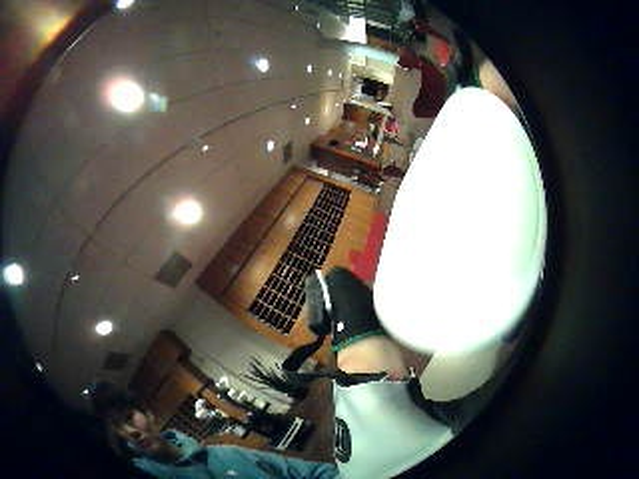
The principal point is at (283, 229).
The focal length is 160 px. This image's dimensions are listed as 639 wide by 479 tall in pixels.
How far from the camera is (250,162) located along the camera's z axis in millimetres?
2770

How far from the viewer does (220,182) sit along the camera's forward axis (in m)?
2.408

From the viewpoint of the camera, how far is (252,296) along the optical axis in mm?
2825

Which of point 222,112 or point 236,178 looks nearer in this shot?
point 222,112

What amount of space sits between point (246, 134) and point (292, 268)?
8.759ft

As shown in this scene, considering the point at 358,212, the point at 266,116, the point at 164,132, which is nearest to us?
the point at 164,132

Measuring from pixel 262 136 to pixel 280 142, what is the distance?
0.664 metres

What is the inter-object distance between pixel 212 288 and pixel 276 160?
3151 millimetres

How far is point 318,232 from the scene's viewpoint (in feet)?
11.424

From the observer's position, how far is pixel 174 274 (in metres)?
2.342

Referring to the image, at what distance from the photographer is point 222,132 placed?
76.19 inches

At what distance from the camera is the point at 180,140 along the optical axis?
58.65 inches

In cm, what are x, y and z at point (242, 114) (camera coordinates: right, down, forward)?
(-64.4, -179.4, 202.7)

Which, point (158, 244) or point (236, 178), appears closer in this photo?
point (158, 244)

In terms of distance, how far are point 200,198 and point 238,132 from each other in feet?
3.980

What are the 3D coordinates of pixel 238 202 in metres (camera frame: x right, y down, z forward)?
(-0.915, -0.539, 3.052)

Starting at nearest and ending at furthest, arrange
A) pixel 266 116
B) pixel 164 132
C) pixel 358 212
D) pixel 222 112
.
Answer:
pixel 164 132 → pixel 222 112 → pixel 266 116 → pixel 358 212

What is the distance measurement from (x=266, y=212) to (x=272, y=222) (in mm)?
291

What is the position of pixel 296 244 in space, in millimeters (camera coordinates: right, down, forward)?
(280, 340, 3368)

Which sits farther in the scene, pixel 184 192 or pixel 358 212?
pixel 358 212

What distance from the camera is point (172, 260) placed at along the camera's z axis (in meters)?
2.202

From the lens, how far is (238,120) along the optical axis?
2.041 m

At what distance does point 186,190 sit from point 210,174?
450 millimetres
